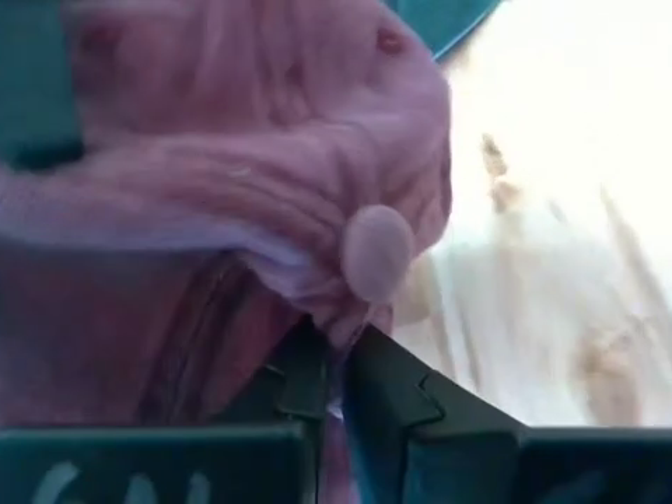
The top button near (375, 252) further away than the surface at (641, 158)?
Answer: No.
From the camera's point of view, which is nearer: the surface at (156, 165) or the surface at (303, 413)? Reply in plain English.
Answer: Comparing how far the surface at (156, 165) and the surface at (303, 413) are from the camera, the nearer is the surface at (303, 413).
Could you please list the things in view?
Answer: Pink fabric, a round button, dark gripper jaws, teal items, a light wood-patterned surface
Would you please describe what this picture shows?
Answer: A dark gripper's jaws are closed on or near a piece of pink fabric with a pale round button, above a light surface with a wood-like pattern.
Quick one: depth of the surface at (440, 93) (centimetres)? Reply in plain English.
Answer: The picture puts the surface at (440, 93) at a depth of 10.7 centimetres.
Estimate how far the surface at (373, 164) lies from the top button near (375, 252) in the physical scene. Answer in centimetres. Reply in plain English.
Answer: Going straight from the top button near (375, 252) to the surface at (373, 164) covers 1.9 centimetres.
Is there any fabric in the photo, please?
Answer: Yes, there is.
